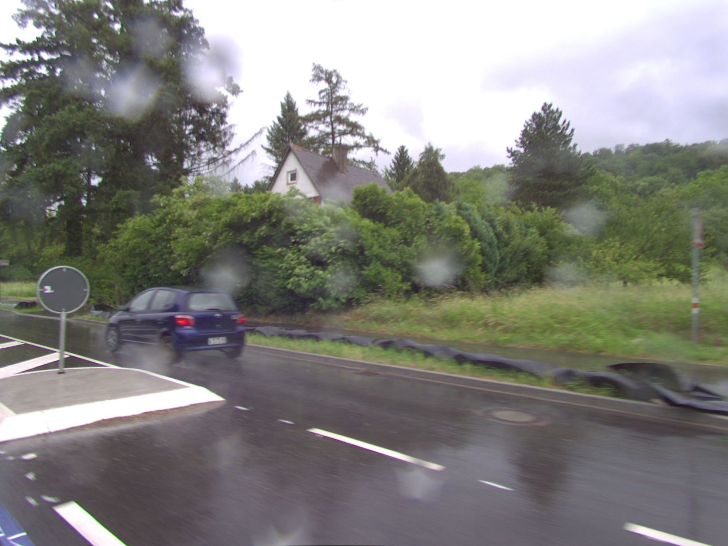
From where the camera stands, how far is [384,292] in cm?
1490

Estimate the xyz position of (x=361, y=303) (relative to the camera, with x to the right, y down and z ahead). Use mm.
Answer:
(-109, 964, 14662)

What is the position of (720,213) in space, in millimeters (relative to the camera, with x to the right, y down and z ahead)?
(39917, -6526, 53187)

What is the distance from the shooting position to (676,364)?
8685 millimetres

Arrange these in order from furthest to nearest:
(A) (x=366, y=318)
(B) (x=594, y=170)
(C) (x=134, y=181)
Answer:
1. (B) (x=594, y=170)
2. (C) (x=134, y=181)
3. (A) (x=366, y=318)

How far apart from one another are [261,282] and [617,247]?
65.6ft

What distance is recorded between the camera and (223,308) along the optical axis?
7775 mm

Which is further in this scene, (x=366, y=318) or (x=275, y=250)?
(x=275, y=250)

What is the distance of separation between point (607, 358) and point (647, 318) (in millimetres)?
1938

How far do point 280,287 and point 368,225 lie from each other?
355 cm

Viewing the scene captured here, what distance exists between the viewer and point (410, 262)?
50.5 feet

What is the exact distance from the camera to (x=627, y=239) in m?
26.5

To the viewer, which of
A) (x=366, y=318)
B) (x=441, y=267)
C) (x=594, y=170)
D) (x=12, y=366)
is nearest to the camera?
(x=12, y=366)

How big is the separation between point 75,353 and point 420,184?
4574 centimetres

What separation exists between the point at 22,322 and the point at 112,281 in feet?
15.4

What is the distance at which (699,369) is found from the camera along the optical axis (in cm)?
869

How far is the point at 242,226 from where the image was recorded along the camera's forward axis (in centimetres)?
1495

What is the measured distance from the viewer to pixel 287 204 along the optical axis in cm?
1444

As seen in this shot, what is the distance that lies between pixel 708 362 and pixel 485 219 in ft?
51.9

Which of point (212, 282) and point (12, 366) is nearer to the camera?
point (12, 366)

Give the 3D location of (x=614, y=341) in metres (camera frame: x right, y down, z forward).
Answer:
(5.26, 1.40, 9.90)

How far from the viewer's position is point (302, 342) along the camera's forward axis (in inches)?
411

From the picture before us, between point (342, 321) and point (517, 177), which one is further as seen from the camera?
point (517, 177)
